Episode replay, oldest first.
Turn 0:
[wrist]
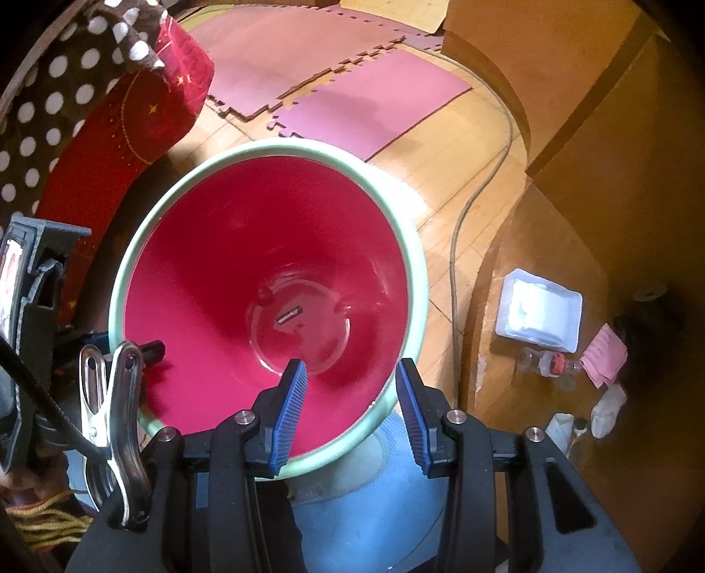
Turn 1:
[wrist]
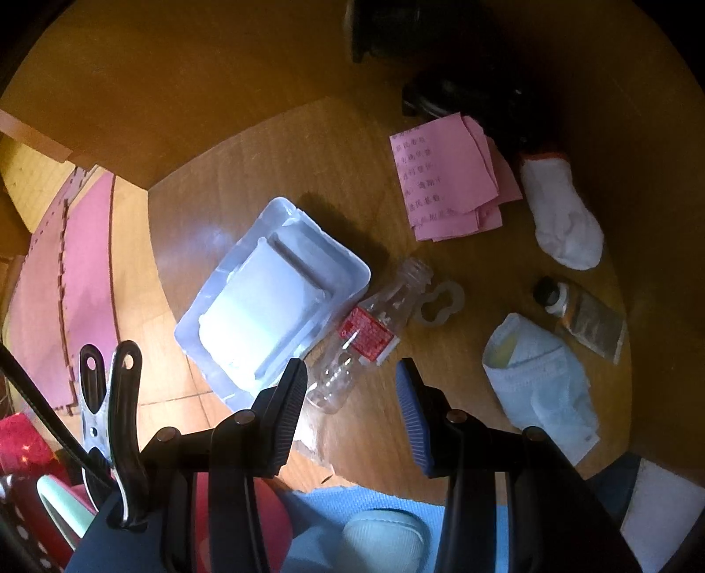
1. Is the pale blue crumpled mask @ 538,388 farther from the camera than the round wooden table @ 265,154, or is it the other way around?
the round wooden table
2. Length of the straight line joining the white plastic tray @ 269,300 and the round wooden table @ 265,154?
12.3 cm
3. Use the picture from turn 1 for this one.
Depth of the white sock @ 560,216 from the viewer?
12.7 cm
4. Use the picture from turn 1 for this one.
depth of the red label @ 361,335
13.7 cm
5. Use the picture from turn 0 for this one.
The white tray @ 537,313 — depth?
25.2 cm
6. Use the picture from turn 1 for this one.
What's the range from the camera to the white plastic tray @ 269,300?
14.4 cm
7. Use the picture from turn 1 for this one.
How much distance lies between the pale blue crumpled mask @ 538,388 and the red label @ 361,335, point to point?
11.6 cm
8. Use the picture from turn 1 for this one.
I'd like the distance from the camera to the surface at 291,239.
15.0 cm
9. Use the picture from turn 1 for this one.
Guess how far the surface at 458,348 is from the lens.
15.9 cm
